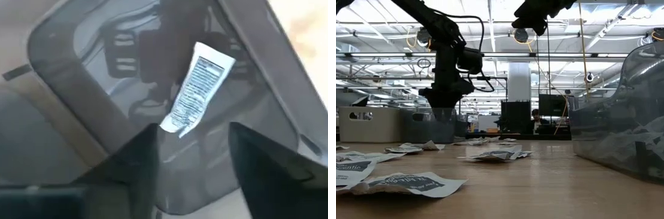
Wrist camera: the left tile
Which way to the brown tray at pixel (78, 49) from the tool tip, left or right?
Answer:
Left.
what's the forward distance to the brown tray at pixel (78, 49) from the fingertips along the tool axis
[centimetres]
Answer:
Approx. 5.5 cm.
